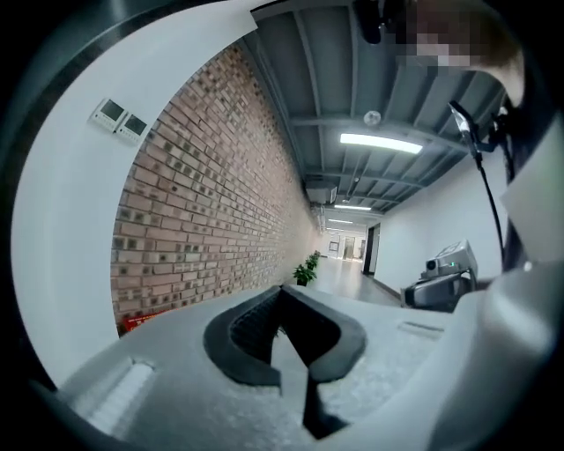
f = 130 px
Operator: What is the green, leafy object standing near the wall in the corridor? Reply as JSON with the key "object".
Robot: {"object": "plant"}
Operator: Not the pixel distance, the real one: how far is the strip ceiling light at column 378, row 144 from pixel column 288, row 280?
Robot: 11 feet.
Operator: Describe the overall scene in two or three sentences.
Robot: A wide-angle view looks down a long indoor corridor with a patterned wall on the left and a plain white wall on the right. Bright lights hang from a dark grey ceiling, and a green plant stands further along. In the foreground is a pale grey surface with a black gripper-like part, and some grey equipment sits on the right.
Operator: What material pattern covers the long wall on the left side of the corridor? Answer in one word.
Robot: Brick
